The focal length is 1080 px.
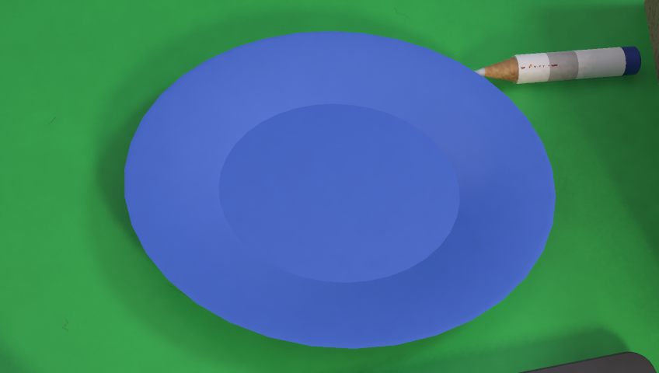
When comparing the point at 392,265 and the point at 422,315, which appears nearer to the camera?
the point at 422,315

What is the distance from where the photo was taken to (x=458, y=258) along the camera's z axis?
1.700 feet

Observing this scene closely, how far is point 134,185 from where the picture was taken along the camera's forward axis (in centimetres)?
53.0

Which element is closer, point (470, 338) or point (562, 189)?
point (470, 338)

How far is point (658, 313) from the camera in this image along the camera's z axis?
1.682 ft

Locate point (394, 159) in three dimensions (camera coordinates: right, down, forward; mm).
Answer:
(34, -14, 568)

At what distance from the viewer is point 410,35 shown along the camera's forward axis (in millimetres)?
644

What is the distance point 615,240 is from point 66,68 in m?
0.314

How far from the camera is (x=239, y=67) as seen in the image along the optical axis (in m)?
0.595

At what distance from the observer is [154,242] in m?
0.507

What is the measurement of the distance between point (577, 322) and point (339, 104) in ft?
0.583

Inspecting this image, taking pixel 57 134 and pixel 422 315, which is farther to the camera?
pixel 57 134

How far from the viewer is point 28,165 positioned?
1.831 ft

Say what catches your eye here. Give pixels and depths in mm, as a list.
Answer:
- plate (339, 189): 551 mm

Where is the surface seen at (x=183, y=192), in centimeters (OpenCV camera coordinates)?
(-7.3, 0.3, 53.6)

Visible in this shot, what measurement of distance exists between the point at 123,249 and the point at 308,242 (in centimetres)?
9.0

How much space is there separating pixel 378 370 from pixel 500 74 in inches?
8.10

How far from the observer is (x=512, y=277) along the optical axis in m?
0.502
